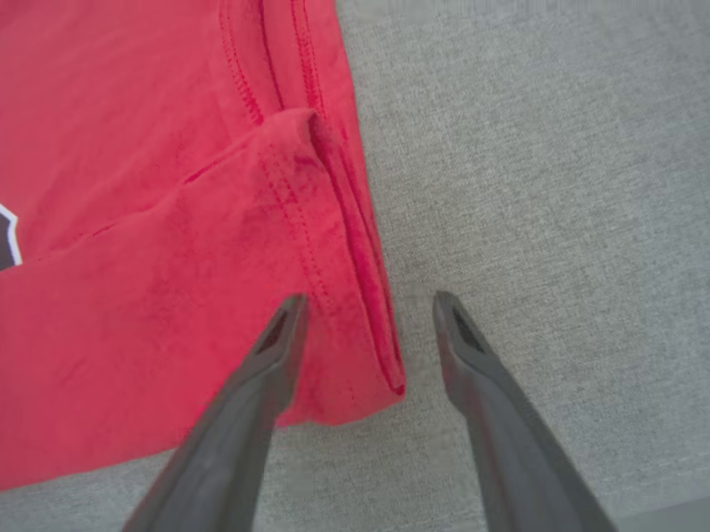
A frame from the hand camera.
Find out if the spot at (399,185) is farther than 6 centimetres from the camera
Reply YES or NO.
YES
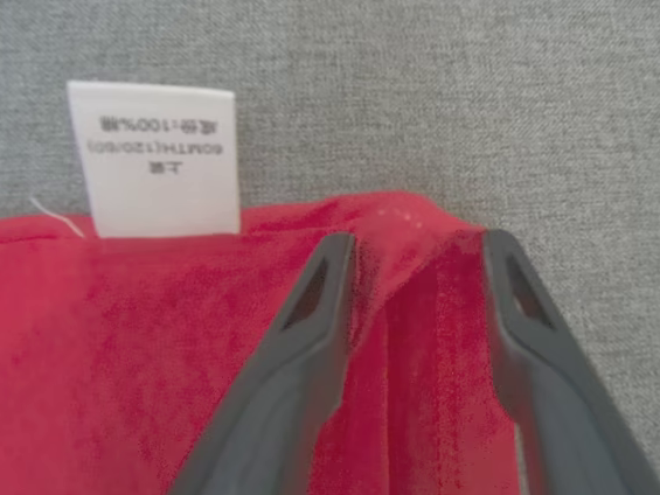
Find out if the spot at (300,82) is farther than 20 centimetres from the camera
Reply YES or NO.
NO
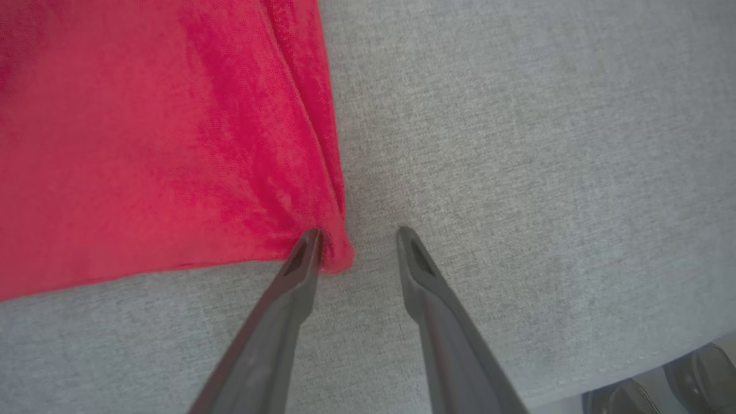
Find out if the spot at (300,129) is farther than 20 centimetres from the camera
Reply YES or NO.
NO
